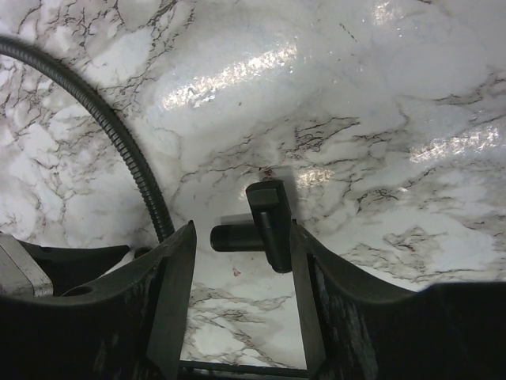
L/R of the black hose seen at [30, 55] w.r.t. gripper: left
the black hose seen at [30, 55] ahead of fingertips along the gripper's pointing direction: 5.7 inches
